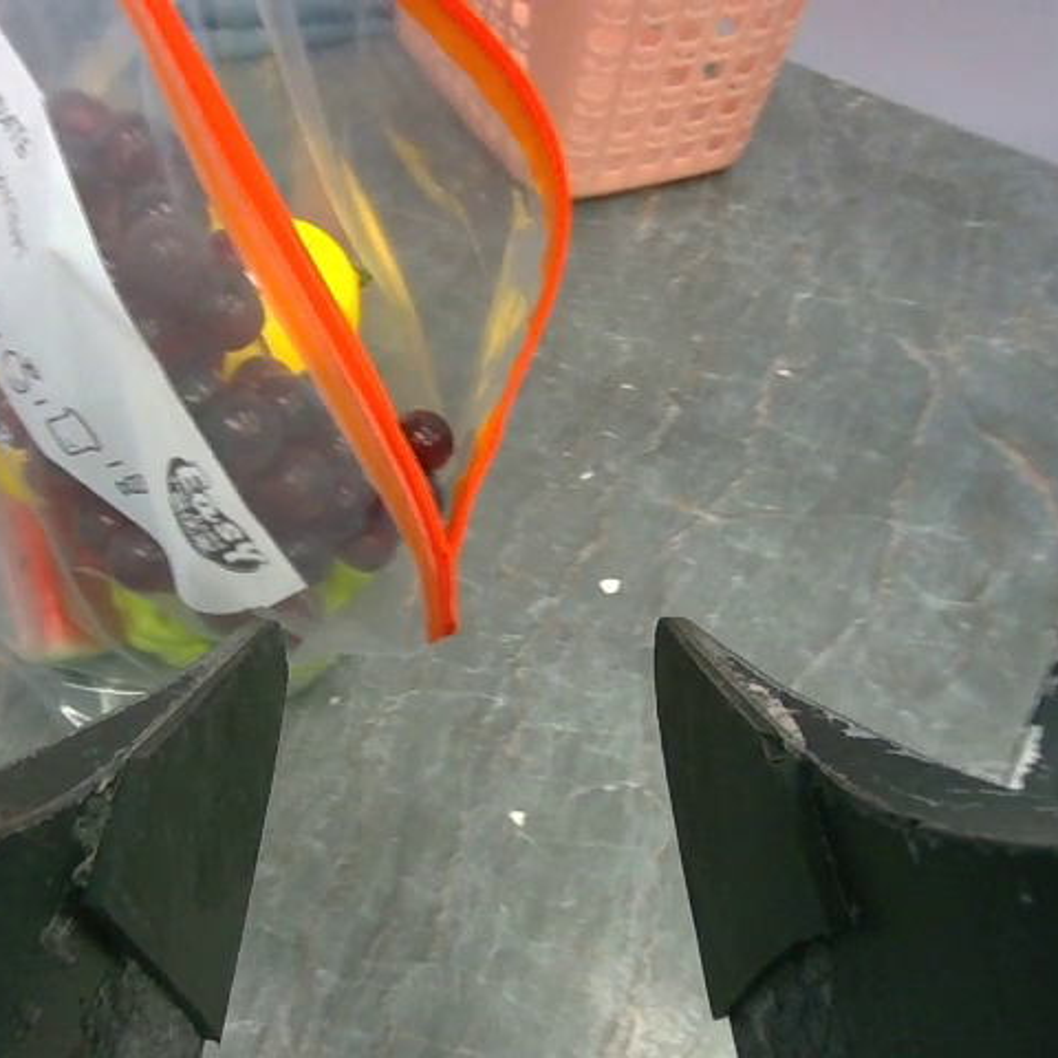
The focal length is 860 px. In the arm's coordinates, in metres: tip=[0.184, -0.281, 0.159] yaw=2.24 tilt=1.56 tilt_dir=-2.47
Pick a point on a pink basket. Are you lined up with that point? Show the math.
Pink basket: pixel (655, 87)
Going straight down, the gripper lands at: (441, 886)
Offset right in the picture ~ 0.096 m
Offset up in the picture ~ 0.360 m
Picture right, in the arm's axes = (cos(yaw), sin(yaw)) = (cos(2.24), sin(2.24)) = (-0.620, 0.784)
Picture up, in the arm's axes = (-sin(yaw), cos(yaw)) = (-0.784, -0.620)
Move = offset right * picture right + offset up * picture up = 0.096 * (-0.620, 0.784) + 0.360 * (-0.784, -0.620) = (-0.342, -0.148) m
Goal = tip + move = (0.184, -0.281) + (-0.342, -0.148) = (-0.158, -0.429) m
Length of the move = sqrt((-0.342)**2 + (-0.148)**2) = 0.373 m
Lined up (within 0.02 m)? 0.373 >= 0.02, so no
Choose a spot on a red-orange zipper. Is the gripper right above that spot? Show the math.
Red-orange zipper: pixel (234, 175)
Going straight down, the gripper lands at: (441, 886)
Offset right in the picture ~ -0.040 m
Offset up in the picture ~ 0.051 m
Picture right, in the arm's axes = (cos(yaw), sin(yaw)) = (cos(2.24), sin(2.24)) = (-0.620, 0.784)
Picture up, in the arm's axes = (-sin(yaw), cos(yaw)) = (-0.784, -0.620)
Move = offset right * picture right + offset up * picture up = -0.040 * (-0.620, 0.784) + 0.051 * (-0.784, -0.620) = (-0.015, -0.063) m
Goal = tip + move = (0.184, -0.281) + (-0.015, -0.063) = (0.169, -0.344) m
Length of the move = sqrt((-0.015)**2 + (-0.063)**2) = 0.065 m
Lined up (within 0.02 m)? 0.065 >= 0.02, so no
